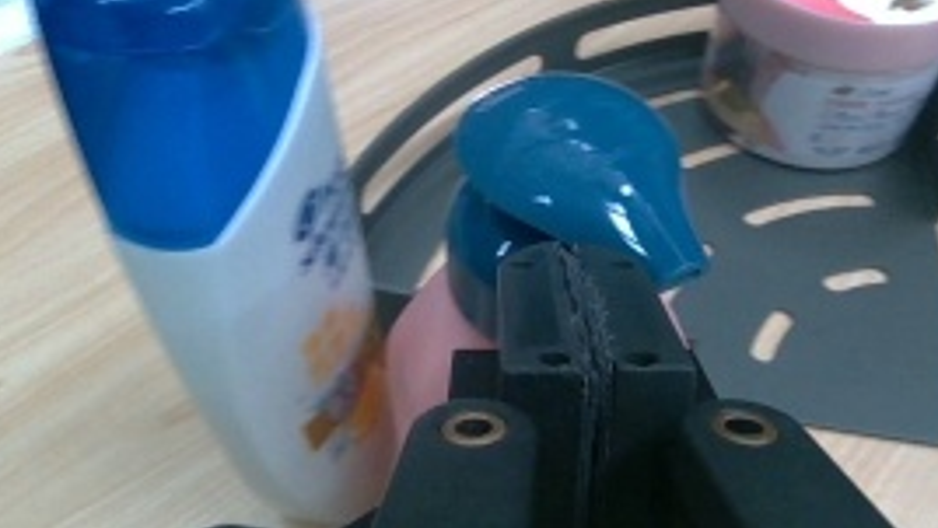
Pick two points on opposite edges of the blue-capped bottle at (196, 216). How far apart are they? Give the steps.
Physical size ≈ 4.5 cm
Edge pixels: (114, 241), (345, 171)
Size in pixels = √((345 - 114)² + (241 - 171)²) = 241 px
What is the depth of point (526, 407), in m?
0.082
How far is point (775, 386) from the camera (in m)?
0.255
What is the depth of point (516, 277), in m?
0.108
